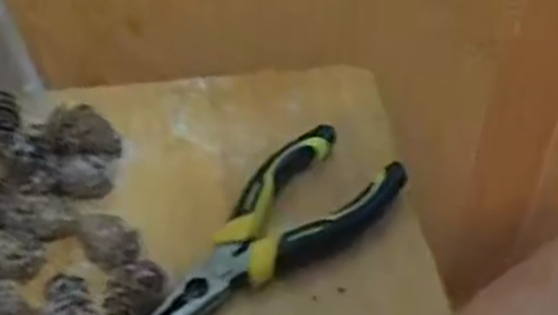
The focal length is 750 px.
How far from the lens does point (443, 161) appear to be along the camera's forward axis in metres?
0.627

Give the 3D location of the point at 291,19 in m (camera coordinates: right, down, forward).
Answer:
(0.009, -0.098, 0.535)

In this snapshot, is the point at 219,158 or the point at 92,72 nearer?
the point at 219,158

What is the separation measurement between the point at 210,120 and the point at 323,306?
0.448ft

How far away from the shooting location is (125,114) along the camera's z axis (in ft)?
1.392

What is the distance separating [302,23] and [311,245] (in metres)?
0.235

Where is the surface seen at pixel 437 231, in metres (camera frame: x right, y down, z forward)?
(0.143, 0.067, 0.671)

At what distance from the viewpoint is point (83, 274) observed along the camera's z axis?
0.354m

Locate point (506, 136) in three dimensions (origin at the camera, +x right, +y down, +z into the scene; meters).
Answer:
(0.189, -0.018, 0.618)

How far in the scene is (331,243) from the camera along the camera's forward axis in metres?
0.350

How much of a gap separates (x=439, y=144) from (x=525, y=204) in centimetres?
11.8

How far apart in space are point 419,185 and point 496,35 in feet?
0.512

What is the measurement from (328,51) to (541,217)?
27.7cm

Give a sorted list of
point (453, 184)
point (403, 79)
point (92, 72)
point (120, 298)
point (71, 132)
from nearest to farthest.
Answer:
point (120, 298), point (71, 132), point (92, 72), point (403, 79), point (453, 184)

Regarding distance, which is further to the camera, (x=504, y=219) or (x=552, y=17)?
(x=504, y=219)

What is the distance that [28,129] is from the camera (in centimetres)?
39.3

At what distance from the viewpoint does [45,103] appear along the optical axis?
1.344 feet

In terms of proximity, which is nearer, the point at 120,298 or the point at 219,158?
the point at 120,298

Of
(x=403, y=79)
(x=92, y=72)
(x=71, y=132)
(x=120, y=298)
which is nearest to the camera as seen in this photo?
(x=120, y=298)

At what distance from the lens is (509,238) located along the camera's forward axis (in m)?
0.691

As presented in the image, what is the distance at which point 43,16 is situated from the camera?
1.568 feet

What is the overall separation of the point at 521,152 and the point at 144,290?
41.1 cm

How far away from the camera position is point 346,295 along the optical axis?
344 mm
